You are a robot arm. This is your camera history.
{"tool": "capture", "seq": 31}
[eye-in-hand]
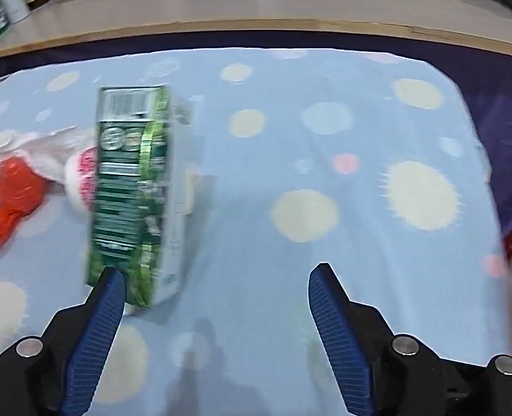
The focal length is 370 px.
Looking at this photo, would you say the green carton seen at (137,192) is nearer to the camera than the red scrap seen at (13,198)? yep
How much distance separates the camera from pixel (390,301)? 21.0 centimeters
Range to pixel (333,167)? 28.0 centimeters
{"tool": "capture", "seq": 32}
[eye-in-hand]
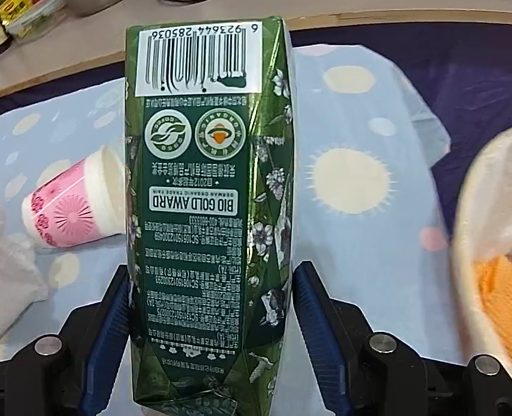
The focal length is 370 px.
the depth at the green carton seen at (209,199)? 8.7 centimeters
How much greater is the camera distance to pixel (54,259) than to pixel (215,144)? 19.8 centimeters
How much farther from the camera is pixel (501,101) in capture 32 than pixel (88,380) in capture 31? 45.2 centimeters
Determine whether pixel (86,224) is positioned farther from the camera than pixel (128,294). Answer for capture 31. yep
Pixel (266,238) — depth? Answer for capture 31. 24.8 centimeters
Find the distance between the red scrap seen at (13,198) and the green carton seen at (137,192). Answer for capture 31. 15.6 centimeters
